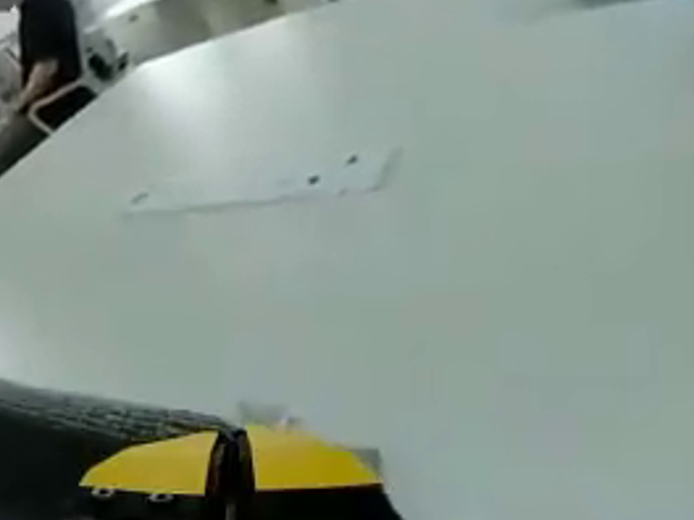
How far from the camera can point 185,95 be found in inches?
30.26

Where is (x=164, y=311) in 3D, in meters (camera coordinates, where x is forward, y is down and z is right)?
(0.355, 0.036, -0.120)

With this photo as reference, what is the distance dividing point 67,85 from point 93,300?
1985 millimetres

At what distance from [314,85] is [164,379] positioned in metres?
0.41

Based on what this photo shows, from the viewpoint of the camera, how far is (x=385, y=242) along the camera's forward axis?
1.104 feet

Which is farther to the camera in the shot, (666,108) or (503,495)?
(666,108)

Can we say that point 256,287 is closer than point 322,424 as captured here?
No

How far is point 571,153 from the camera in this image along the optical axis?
33.6 centimetres

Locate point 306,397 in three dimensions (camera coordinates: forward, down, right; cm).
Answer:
(26.2, 6.6, -1.7)

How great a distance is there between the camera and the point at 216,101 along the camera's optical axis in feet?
2.24

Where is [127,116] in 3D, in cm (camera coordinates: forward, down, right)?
(80.3, -22.4, -34.1)

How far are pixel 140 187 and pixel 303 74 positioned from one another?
24.0 cm

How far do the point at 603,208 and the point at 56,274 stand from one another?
436 millimetres

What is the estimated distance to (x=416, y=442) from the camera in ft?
0.73

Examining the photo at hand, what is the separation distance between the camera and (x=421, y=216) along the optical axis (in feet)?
1.13

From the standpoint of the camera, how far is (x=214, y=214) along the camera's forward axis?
44.4cm

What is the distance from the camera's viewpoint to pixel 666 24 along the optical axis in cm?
41.5

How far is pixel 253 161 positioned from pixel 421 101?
162 mm

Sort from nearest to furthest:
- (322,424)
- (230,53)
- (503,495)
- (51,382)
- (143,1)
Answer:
1. (503,495)
2. (322,424)
3. (51,382)
4. (230,53)
5. (143,1)

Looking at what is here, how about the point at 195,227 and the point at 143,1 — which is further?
the point at 143,1

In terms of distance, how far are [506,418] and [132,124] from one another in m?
0.70

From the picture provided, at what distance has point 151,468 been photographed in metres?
0.09

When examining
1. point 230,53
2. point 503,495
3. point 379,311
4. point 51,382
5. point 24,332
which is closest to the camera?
point 503,495
